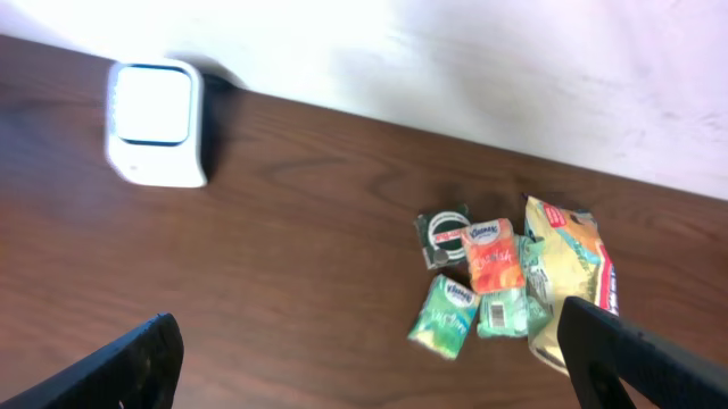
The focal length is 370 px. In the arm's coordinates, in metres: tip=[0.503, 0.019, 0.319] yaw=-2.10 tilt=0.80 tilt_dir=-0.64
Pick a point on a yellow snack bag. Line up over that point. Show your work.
Yellow snack bag: at (572, 270)
Going straight down, the gripper lands at: (328, 343)
Error right in the picture ≈ 0.258 m
Error up in the picture ≈ 0.073 m
Picture right, in the arm's axes = (cos(yaw), sin(yaw)) = (cos(-2.10), sin(-2.10)) = (-0.505, -0.863)
Picture up, in the arm's axes = (-sin(yaw), cos(yaw)) = (0.863, -0.505)
Move = error right × picture right + error up × picture up = 0.258 × (-0.505, -0.863) + 0.073 × (0.863, -0.505) = (-0.067, -0.260) m
New position = tip + move = (0.503, 0.019) + (-0.067, -0.260) = (0.436, -0.241) m
Length of the move = √((-0.067)² + (-0.260)²) = 0.268 m
Already lined up (within 0.02 m)? 0.268 ≥ 0.02, so no
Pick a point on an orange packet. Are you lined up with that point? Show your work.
Orange packet: at (486, 238)
Going straight down, the gripper lands at: (328, 343)
Error right in the picture ≈ 0.164 m
Error up in the picture ≈ 0.106 m
Picture right, in the arm's axes = (cos(yaw), sin(yaw)) = (cos(-2.10), sin(-2.10)) = (-0.505, -0.863)
Picture up, in the arm's axes = (-sin(yaw), cos(yaw)) = (0.863, -0.505)
Move = error right × picture right + error up × picture up = 0.164 × (-0.505, -0.863) + 0.106 × (0.863, -0.505) = (0.009, -0.195) m
New position = tip + move = (0.503, 0.019) + (0.009, -0.195) = (0.512, -0.176) m
Length of the move = √(0.009² + (-0.195)²) = 0.195 m
Lined up (within 0.02 m)? 0.195 ≥ 0.02, so no
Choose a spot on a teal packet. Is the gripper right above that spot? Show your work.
Teal packet: at (448, 311)
Going straight down, the gripper lands at: (328, 343)
Error right in the picture ≈ 0.126 m
Error up in the picture ≈ 0.032 m
Picture right, in the arm's axes = (cos(yaw), sin(yaw)) = (cos(-2.10), sin(-2.10)) = (-0.505, -0.863)
Picture up, in the arm's axes = (-sin(yaw), cos(yaw)) = (0.863, -0.505)
Move = error right × picture right + error up × picture up = 0.126 × (-0.505, -0.863) + 0.032 × (0.863, -0.505) = (-0.036, -0.125) m
New position = tip + move = (0.503, 0.019) + (-0.036, -0.125) = (0.467, -0.106) m
Length of the move = √((-0.036)² + (-0.125)²) = 0.130 m
Lined up (within 0.02 m)? 0.130 ≥ 0.02, so no
